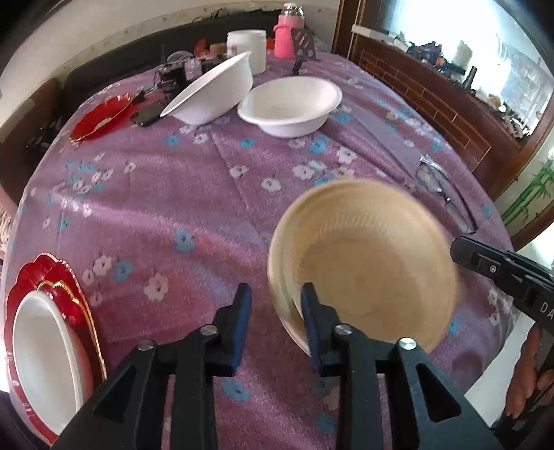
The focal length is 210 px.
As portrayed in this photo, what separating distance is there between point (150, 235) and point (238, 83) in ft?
0.661

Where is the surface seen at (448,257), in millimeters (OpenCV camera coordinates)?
(131, 18, 123)

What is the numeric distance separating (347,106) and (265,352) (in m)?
0.396

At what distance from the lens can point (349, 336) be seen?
0.074 m

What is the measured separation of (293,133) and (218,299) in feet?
0.672

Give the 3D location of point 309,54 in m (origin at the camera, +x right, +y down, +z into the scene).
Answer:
(0.068, -0.374, 0.324)

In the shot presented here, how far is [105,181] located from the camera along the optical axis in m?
0.211

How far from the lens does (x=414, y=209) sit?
0.141 metres

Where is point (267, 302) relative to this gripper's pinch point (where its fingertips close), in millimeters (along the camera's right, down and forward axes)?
(-7, 19, 28)

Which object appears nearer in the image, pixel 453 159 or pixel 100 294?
pixel 100 294

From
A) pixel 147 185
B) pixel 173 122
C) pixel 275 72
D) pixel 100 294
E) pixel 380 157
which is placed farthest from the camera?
pixel 275 72

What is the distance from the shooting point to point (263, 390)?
12.1 centimetres

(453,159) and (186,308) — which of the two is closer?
(186,308)

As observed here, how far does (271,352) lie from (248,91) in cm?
29.4

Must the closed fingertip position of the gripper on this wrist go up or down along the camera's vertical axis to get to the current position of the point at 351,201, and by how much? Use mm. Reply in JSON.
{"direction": "up", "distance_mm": 59}

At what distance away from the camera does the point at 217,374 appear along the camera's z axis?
0.066 meters

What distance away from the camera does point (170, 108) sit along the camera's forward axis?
0.822ft

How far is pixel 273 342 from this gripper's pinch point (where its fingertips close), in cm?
4.7

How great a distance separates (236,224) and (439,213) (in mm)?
244

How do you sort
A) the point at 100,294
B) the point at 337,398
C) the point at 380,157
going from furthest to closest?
1. the point at 380,157
2. the point at 100,294
3. the point at 337,398

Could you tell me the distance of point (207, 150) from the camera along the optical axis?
0.240 meters

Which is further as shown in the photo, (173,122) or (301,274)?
(173,122)

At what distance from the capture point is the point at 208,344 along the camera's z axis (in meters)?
0.071

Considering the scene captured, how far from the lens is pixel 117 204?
194mm

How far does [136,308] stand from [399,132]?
0.449m

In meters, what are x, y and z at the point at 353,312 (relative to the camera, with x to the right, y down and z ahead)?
(0.059, 0.061, 0.148)

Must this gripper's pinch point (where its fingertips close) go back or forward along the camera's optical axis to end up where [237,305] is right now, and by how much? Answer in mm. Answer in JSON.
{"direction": "back", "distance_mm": 31}
